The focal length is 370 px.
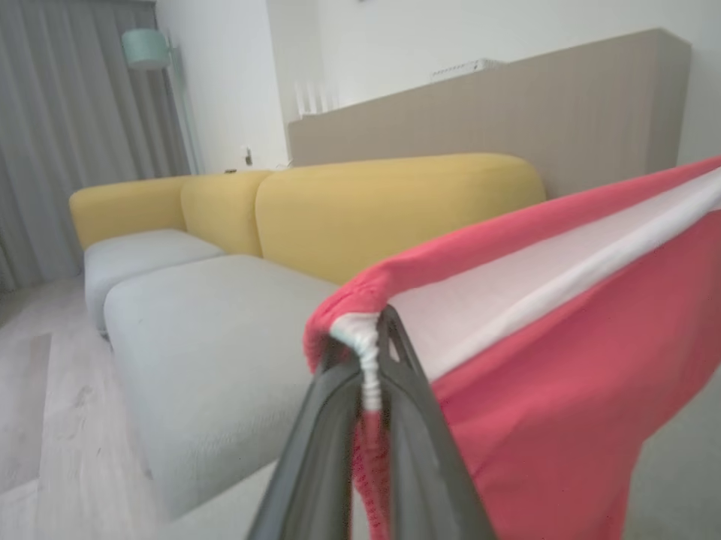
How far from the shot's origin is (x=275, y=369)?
25.30 inches

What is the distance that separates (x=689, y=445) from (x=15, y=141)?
377.2cm

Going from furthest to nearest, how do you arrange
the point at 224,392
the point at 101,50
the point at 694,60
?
the point at 101,50
the point at 694,60
the point at 224,392

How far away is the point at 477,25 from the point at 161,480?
1.510 meters

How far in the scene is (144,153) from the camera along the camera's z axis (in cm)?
314.0

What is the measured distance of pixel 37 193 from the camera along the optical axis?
2720mm

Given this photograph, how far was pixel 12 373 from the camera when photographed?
4.725 feet

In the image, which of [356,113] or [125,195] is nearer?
[356,113]

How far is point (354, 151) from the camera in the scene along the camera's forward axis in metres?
1.496

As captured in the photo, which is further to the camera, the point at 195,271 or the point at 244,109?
the point at 244,109

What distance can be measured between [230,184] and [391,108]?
0.906m

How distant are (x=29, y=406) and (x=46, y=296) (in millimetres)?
1534

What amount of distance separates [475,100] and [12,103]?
10.693 ft

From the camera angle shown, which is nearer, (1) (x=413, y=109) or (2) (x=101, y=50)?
(1) (x=413, y=109)

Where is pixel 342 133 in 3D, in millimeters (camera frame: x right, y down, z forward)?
(-70, -557, 1520)

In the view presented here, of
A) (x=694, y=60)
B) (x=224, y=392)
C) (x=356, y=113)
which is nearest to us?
(x=224, y=392)

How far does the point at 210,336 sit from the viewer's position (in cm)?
77.8

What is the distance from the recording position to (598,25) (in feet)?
3.180

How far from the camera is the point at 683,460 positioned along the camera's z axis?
0.351 m

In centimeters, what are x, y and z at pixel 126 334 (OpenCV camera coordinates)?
(-58.1, 16.2, 90.6)

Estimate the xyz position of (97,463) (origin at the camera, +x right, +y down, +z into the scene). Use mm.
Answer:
(-704, 519, 943)

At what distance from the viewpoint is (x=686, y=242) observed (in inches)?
7.24

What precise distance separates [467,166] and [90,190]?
251.2 cm
